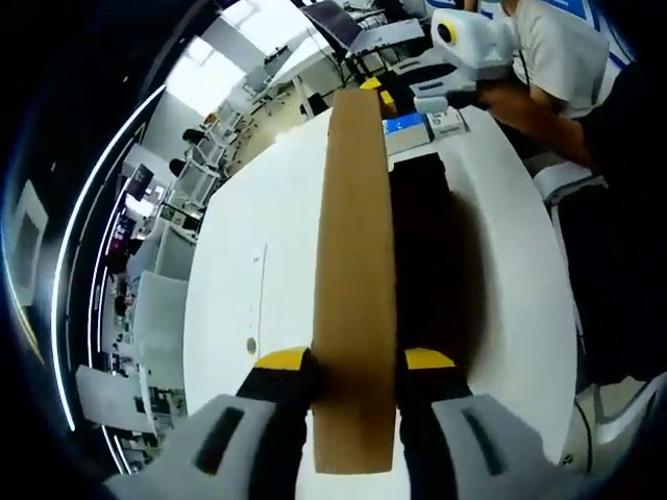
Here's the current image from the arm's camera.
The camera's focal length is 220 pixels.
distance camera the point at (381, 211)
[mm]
Around 118 mm.
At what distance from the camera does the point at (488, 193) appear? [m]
Around 0.275 m.
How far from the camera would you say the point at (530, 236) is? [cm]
Around 22.3 cm.
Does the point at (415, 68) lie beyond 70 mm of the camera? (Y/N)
Y.
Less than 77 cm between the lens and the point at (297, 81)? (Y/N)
N.
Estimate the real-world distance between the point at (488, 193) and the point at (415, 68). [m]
Around 0.211 m.
